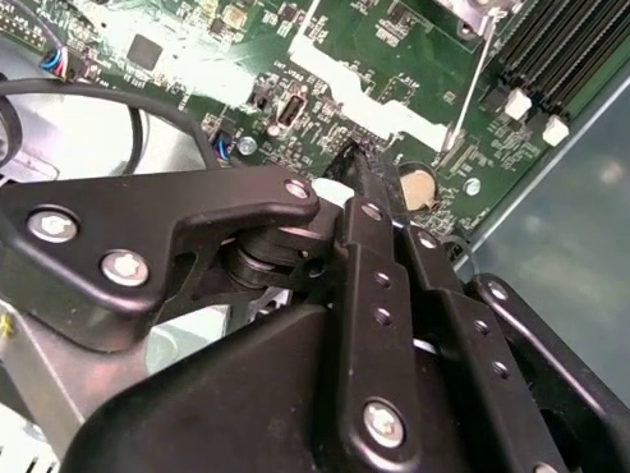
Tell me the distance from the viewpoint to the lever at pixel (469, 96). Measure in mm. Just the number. 203
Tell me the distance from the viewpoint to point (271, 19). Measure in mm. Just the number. 187
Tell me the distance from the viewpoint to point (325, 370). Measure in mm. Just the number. 77
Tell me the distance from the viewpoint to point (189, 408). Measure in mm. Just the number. 63
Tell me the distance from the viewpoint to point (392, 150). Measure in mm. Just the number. 217
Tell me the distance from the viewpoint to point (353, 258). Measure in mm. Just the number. 101
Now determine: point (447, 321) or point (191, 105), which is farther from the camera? point (191, 105)
